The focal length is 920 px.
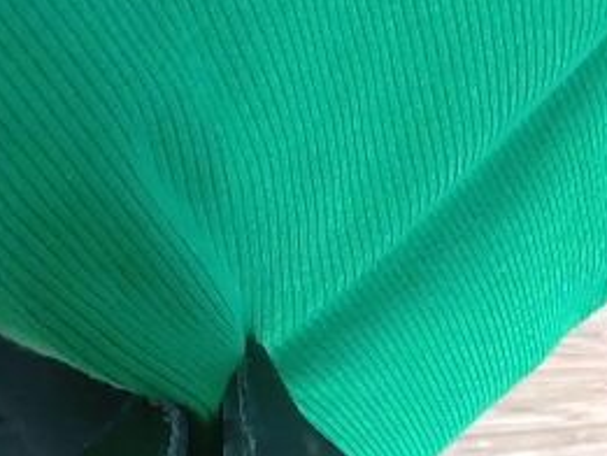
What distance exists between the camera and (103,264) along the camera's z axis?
11.1 cm

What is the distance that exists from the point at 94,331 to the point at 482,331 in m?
0.07

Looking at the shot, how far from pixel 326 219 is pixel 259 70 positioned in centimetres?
2.5

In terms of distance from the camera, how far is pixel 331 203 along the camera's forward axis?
0.429ft

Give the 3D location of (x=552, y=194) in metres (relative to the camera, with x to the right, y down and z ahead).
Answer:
(0.040, -0.005, 0.151)

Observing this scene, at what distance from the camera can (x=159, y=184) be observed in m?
0.11

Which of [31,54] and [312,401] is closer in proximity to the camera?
[31,54]

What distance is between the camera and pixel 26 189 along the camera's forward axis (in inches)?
4.19

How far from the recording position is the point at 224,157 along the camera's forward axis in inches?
4.65

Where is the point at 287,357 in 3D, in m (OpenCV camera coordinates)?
(-0.003, 0.020, 0.142)

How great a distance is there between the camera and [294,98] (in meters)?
0.12

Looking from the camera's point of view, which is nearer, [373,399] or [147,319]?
[147,319]

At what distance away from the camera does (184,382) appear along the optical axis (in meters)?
0.12

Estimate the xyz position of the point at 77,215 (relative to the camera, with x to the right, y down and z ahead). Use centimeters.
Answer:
(-2.7, -0.2, 10.9)

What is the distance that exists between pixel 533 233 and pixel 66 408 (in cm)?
12.0

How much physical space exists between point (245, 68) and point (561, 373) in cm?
26.7

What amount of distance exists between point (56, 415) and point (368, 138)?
0.399 feet

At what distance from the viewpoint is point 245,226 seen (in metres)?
0.12

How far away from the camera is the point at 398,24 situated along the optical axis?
12.5 cm

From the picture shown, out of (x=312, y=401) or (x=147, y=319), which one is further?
(x=312, y=401)
